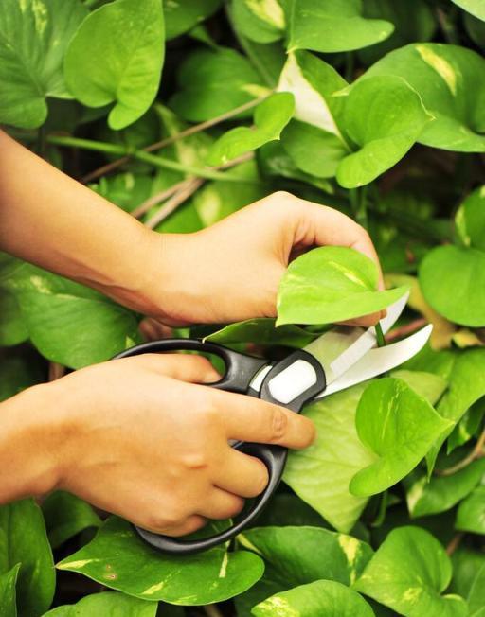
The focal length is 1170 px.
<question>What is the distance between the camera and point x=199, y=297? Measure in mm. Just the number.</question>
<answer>624</answer>
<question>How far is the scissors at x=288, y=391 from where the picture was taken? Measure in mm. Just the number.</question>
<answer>616</answer>
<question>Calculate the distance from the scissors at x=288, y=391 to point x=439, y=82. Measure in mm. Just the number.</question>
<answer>196</answer>
